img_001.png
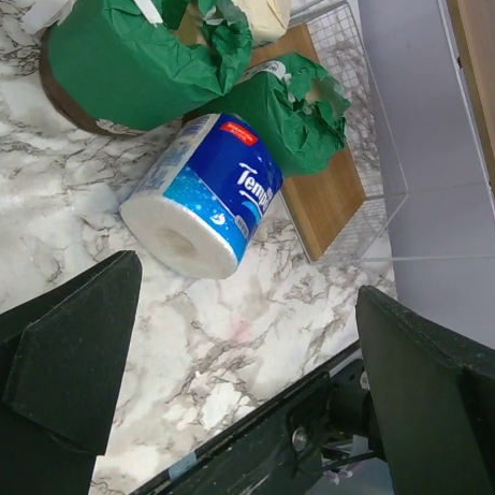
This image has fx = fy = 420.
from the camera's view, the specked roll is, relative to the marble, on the right.
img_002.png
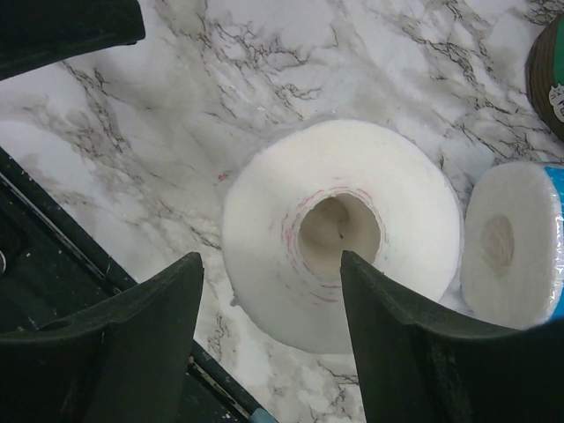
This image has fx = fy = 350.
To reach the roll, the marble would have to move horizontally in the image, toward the right.
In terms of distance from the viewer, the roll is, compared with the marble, closer.
